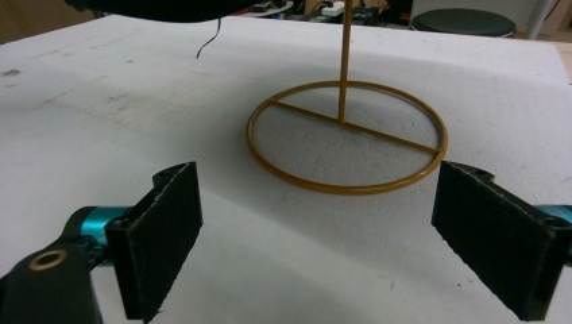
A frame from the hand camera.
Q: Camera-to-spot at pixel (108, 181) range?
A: 20.7 cm
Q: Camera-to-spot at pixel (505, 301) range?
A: 7.2 cm
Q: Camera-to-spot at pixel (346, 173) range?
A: 19.9 cm
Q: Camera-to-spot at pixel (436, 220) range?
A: 10.0 cm
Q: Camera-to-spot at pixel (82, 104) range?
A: 30.4 cm
